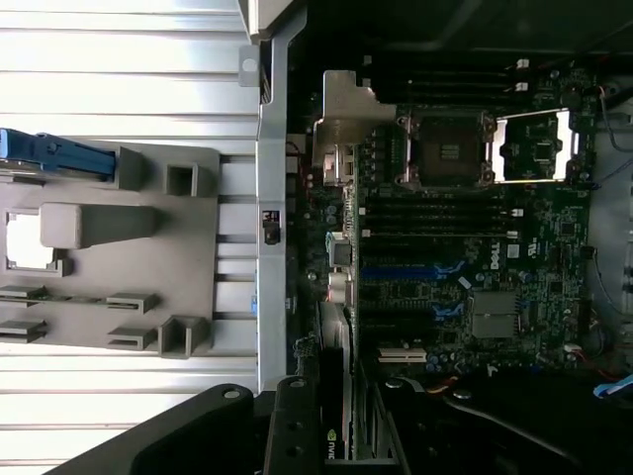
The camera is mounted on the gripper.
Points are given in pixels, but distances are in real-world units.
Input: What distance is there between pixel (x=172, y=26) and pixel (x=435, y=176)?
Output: 29.3 centimetres
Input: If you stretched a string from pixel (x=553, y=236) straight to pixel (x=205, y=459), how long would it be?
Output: 39.5 centimetres
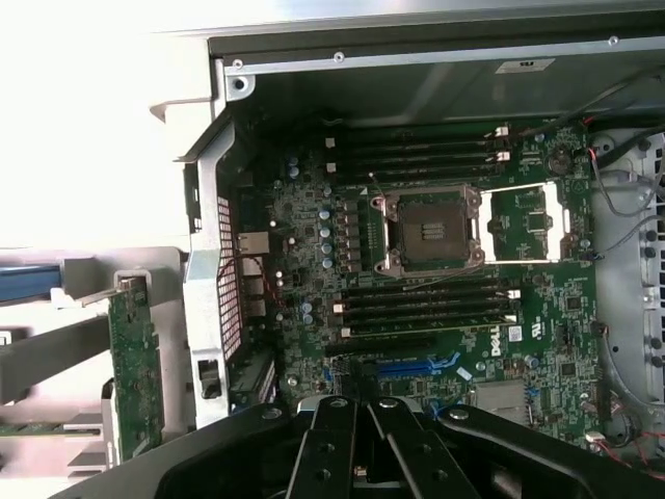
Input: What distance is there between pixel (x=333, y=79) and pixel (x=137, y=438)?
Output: 29.5 centimetres
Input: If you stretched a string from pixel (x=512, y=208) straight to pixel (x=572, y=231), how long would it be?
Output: 5.7 centimetres
